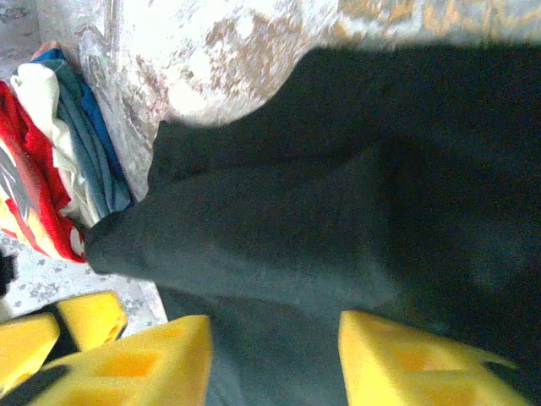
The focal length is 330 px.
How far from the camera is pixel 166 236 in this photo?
138mm

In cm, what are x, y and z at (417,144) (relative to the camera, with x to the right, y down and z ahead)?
(3.1, -1.3, 7.0)

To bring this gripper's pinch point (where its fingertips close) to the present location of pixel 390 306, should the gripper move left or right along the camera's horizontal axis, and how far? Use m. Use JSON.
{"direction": "right", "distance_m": 0.026}

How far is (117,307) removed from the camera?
259mm

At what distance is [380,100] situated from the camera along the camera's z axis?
81mm

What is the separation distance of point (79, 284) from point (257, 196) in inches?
28.76

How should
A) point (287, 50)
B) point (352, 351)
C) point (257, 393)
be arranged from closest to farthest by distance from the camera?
point (352, 351) → point (287, 50) → point (257, 393)

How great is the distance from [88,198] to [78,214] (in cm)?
2.5

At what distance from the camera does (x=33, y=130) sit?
31.4cm

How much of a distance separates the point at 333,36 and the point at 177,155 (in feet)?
0.377

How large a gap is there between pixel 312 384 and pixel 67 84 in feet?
1.113

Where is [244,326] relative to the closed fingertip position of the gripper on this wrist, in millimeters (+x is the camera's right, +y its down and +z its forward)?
(-14, 23, 63)

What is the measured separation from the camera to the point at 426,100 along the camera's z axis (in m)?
0.072

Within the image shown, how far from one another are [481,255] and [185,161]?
141mm

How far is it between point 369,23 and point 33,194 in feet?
1.209

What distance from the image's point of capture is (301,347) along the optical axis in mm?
128

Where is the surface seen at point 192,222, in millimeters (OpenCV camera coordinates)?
(-30, 7, 123)

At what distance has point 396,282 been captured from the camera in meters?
0.070

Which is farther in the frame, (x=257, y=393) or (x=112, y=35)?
(x=112, y=35)

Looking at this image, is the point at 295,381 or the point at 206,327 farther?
the point at 295,381

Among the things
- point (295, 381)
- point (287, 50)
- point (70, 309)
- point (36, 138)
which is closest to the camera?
point (287, 50)

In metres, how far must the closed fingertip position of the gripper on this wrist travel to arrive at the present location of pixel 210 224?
0.041

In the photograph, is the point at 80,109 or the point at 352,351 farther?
the point at 80,109

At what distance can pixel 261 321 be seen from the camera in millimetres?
146

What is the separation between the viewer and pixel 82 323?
0.262 m

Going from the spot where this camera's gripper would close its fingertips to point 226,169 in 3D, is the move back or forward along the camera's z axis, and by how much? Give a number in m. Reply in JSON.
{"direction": "forward", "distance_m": 0.033}

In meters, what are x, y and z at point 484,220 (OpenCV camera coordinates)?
(0.040, 0.003, 0.062)
